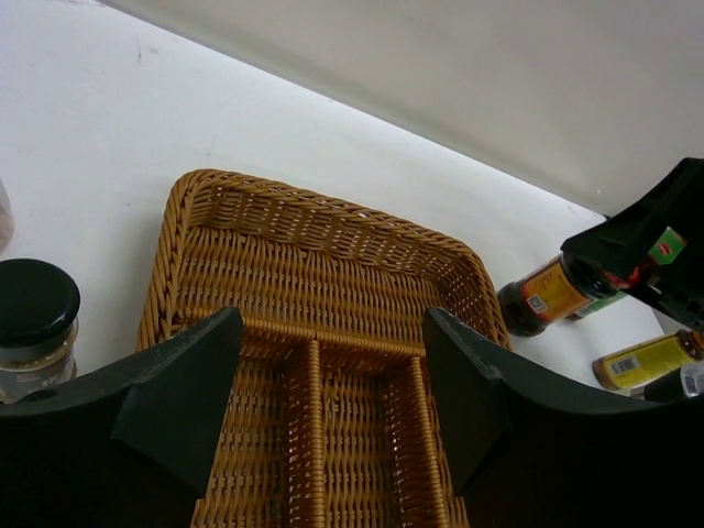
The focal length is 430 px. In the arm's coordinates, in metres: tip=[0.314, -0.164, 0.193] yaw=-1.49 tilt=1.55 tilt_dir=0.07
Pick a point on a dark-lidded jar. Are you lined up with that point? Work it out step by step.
Dark-lidded jar: pixel (33, 319)
Where the gripper would land if lowered vertically: (203, 445)
Offset right in the picture ~ -0.097 m
Offset up in the picture ~ 0.013 m
Picture right, in the arm's axes = (cos(yaw), sin(yaw)) = (cos(-1.49), sin(-1.49)) = (0.081, -0.997)
Picture up, in the arm's axes = (-sin(yaw), cos(yaw)) = (0.997, 0.081)
Move = offset right * picture right + offset up * picture up = -0.097 * (0.081, -0.997) + 0.013 * (0.997, 0.081) = (0.005, 0.098) m
Target = tip + move = (0.314, -0.164) + (0.005, 0.098) = (0.319, -0.066) m
Length of the move = sqrt(0.005**2 + 0.098**2) = 0.098 m
Lined up (within 0.02 m)? 0.098 >= 0.02, so no
